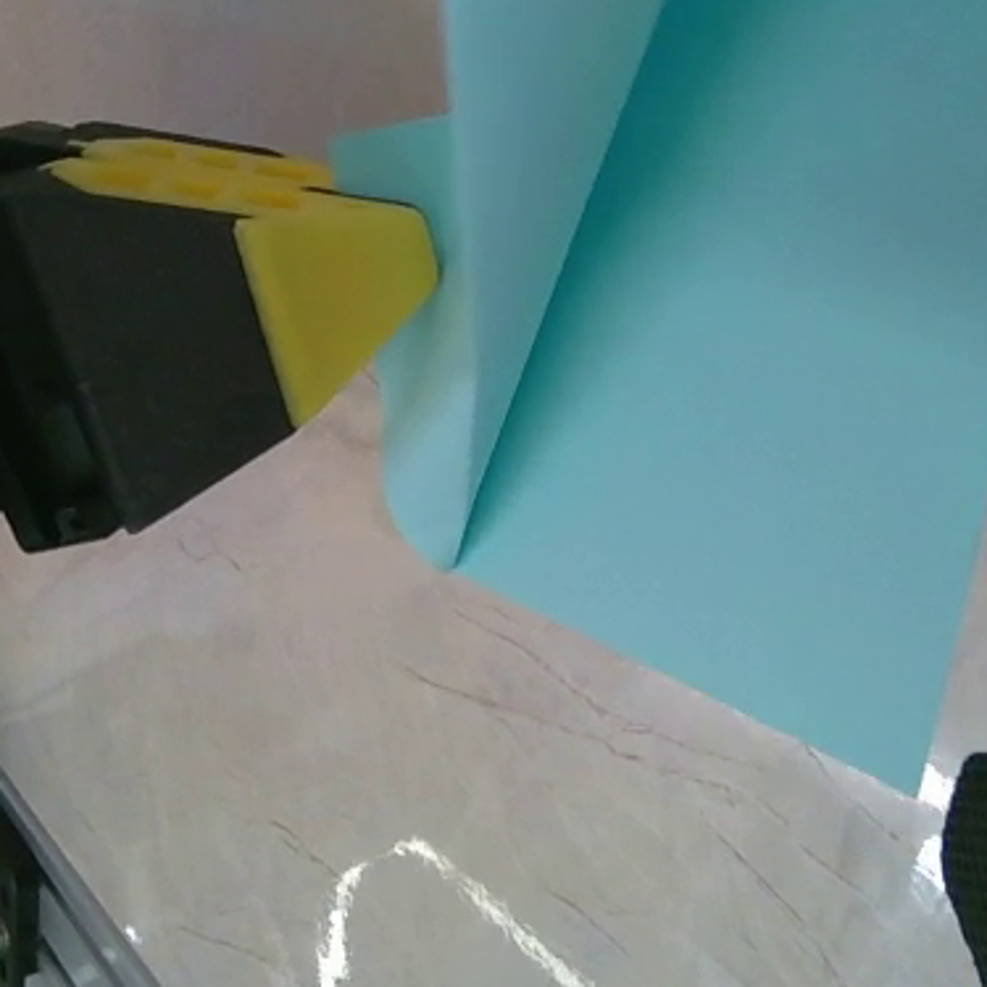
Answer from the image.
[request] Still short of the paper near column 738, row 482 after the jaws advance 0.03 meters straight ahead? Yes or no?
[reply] Yes.
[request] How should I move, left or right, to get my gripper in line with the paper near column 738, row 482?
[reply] Right.
